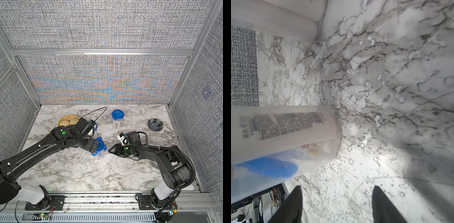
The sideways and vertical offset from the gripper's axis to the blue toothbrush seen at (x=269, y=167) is 5.6cm left and 0.4cm up.
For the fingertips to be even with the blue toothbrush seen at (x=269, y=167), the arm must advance 1.9cm.
